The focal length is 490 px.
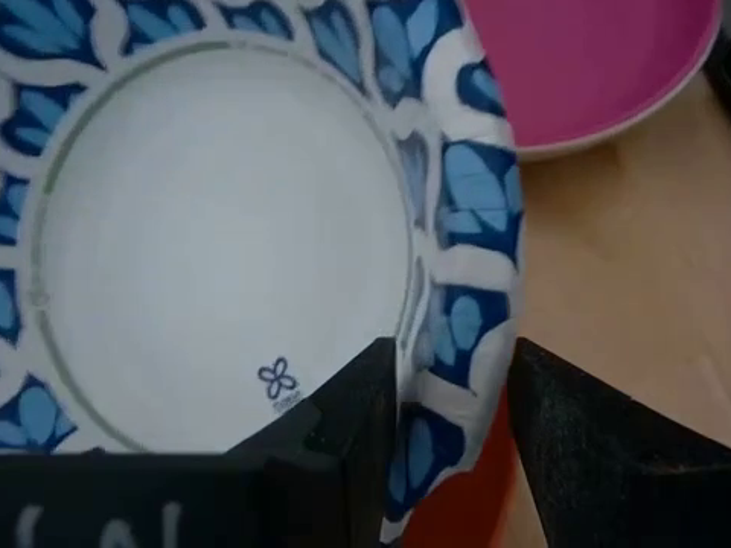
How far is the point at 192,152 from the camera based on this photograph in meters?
0.161

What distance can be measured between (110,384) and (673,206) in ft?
0.738

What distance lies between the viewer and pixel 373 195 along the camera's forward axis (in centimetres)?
13.6

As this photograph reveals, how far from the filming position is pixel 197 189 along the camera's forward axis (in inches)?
6.37

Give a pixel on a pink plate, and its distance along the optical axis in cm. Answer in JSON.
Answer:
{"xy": [593, 76], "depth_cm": 21.4}

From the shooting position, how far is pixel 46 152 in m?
0.167

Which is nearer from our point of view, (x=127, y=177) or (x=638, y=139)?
(x=127, y=177)

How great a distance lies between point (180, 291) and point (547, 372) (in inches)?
4.82

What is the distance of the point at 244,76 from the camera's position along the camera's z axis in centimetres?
14.9

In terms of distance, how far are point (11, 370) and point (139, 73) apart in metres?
0.101

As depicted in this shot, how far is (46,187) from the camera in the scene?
0.558 ft

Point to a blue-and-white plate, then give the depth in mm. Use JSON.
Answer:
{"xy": [212, 229], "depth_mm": 161}

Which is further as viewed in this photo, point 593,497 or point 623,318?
point 623,318

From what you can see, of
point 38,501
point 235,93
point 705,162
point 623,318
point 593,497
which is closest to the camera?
point 38,501

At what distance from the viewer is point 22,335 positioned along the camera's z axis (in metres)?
0.168

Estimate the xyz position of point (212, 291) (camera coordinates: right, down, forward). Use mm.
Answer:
(-48, 6, 161)

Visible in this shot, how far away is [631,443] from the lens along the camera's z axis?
2.32 inches

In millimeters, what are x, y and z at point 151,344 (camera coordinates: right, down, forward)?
(-68, 23, 165)

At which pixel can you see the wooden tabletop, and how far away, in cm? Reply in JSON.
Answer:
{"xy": [684, 305], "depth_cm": 18.2}

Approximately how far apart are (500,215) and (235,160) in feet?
0.310
